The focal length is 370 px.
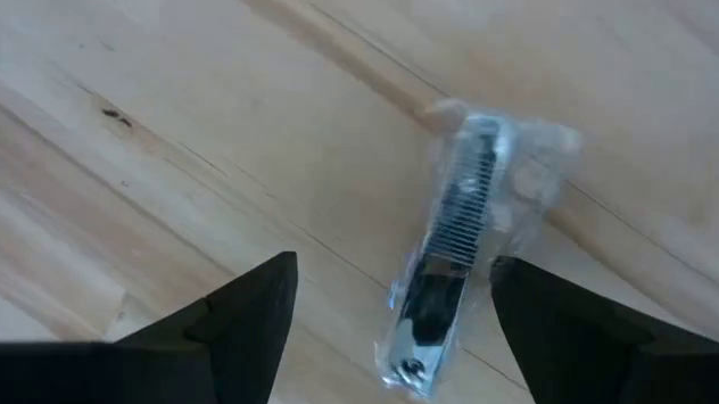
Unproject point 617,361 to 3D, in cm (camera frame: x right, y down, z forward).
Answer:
(4.3, 2.7, 6.1)

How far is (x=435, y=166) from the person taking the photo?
0.103 metres

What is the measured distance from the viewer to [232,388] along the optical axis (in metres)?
0.066

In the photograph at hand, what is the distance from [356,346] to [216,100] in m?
0.091

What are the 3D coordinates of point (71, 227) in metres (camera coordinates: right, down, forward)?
(-0.106, 0.009, 0.135)

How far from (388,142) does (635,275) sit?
0.077 meters

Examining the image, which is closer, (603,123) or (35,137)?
(603,123)

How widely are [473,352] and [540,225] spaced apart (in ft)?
0.150

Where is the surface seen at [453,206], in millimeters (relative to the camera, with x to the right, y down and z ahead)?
(25, 1, 98)

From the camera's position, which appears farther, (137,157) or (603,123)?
(137,157)

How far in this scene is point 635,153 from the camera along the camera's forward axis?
9.2cm

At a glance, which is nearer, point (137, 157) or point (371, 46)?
point (371, 46)

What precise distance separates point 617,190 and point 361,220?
69 millimetres

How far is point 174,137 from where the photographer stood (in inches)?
4.58

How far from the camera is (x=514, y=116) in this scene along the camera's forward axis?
9.5 centimetres

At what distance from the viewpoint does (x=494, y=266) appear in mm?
104

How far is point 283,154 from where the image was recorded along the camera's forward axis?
0.363 feet

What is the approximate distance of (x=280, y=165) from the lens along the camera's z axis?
0.367ft

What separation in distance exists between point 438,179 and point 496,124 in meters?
0.021

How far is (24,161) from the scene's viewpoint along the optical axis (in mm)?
131

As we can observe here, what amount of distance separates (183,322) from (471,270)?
7.8cm
